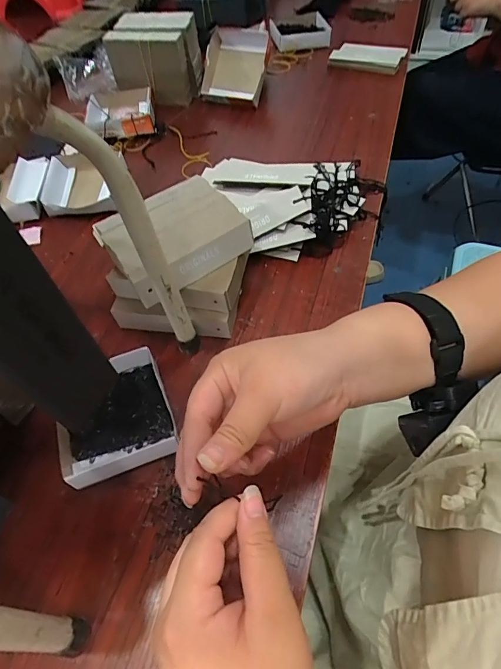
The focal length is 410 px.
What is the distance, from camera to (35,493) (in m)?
0.354

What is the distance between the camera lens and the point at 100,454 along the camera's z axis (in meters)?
0.366

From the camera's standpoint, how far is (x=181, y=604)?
183 millimetres

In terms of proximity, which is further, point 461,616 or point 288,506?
point 288,506

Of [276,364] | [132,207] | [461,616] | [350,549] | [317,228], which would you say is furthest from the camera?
[317,228]

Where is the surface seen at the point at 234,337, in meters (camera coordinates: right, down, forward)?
(-0.018, 0.004, 0.440)

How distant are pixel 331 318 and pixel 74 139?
0.304 metres

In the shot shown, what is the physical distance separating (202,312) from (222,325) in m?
0.025

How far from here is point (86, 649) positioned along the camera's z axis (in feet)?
0.957

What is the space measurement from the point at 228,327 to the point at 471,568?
0.936ft

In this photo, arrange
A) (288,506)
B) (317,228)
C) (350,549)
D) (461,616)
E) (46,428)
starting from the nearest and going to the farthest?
(461,616), (288,506), (46,428), (350,549), (317,228)

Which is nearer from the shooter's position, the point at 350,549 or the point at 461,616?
the point at 461,616

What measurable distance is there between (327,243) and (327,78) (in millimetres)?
497

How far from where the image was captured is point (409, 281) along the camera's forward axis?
4.762 ft

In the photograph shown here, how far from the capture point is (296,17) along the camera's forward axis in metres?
1.020

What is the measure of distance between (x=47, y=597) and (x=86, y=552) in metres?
0.038

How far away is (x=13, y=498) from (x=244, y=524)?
0.792 feet

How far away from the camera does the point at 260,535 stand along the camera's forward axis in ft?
0.691

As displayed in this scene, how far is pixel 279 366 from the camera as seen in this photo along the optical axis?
237 millimetres

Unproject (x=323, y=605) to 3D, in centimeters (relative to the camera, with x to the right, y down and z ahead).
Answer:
(7.7, 28.5, 42.8)

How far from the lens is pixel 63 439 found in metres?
0.373

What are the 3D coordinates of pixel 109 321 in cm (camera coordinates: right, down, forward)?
(-16.1, -1.4, 46.1)

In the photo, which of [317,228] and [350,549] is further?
[317,228]
